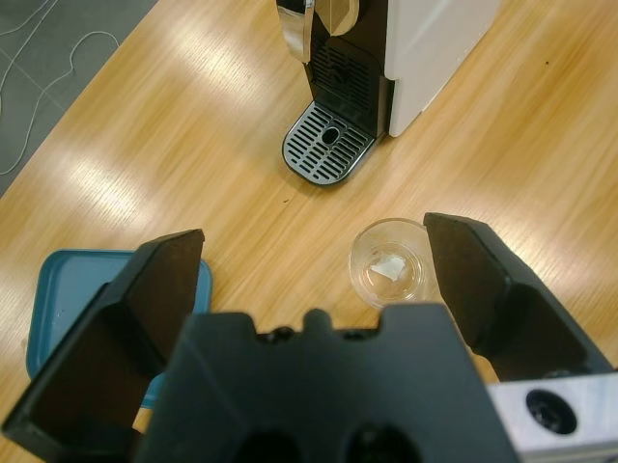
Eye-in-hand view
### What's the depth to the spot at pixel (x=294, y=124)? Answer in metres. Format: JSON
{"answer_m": 0.312}

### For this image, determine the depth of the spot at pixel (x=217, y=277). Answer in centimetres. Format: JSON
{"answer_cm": 32.8}

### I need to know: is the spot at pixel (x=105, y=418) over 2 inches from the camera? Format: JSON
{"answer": true}

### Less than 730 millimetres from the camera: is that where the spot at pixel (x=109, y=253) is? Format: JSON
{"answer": true}

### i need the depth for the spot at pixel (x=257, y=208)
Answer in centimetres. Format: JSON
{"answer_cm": 33.3}

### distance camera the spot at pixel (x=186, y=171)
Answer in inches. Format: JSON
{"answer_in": 14.1}

